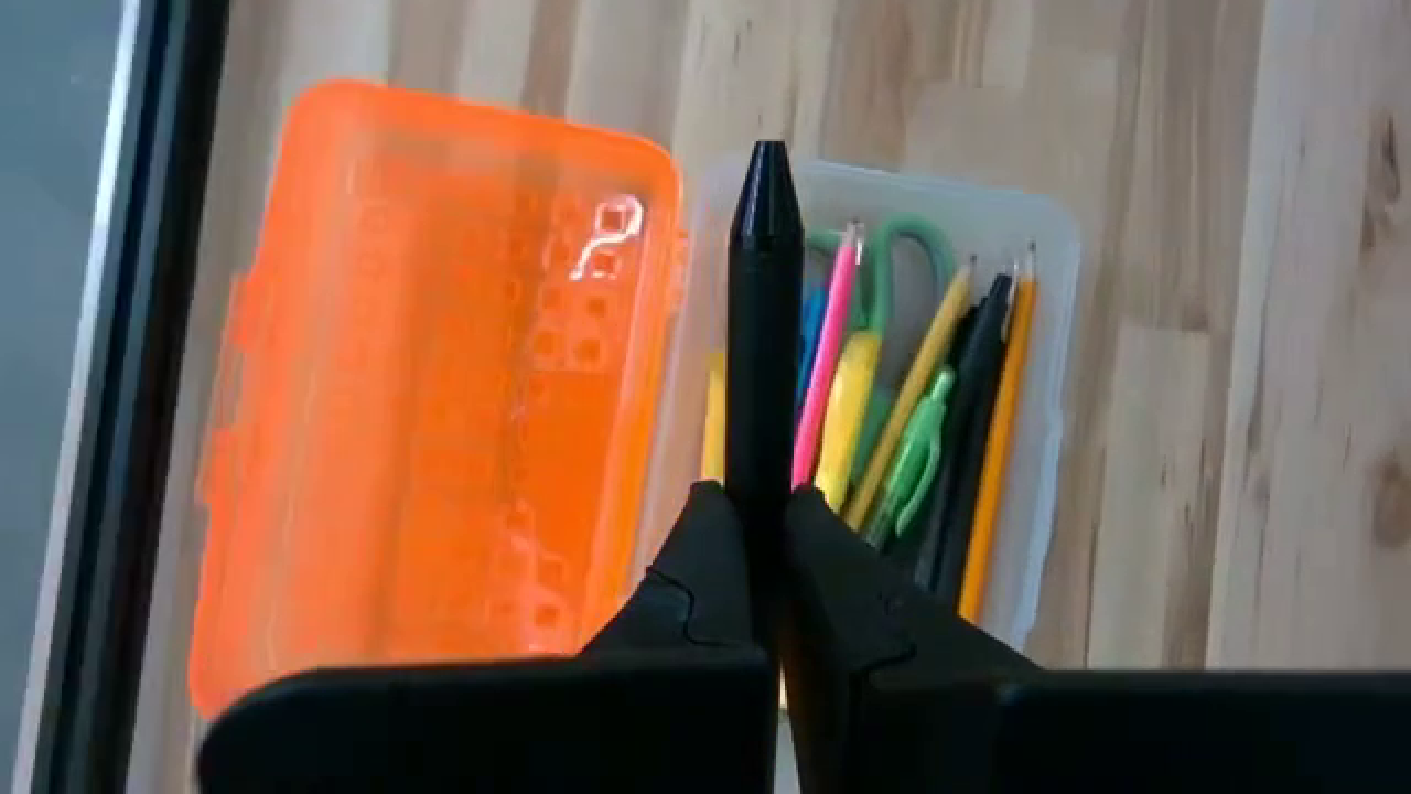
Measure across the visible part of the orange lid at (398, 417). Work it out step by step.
Actual size: about 14.8 cm
Edge pixels: (217, 389), (646, 457)
Size in the image = sqrt((646 - 217)^2 + (457 - 389)^2) = 434 px
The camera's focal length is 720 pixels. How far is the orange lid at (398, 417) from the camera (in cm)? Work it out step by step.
Distance from the camera = focal length * actual size / size in the image = 720 * 14.8 / 434 = 24.6 cm
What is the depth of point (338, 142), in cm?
25.3
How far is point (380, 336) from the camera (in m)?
0.267
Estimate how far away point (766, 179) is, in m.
0.092
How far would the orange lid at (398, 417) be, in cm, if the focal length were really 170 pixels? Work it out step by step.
Distance from the camera = focal length * actual size / size in the image = 170 * 14.8 / 434 = 5.8 cm
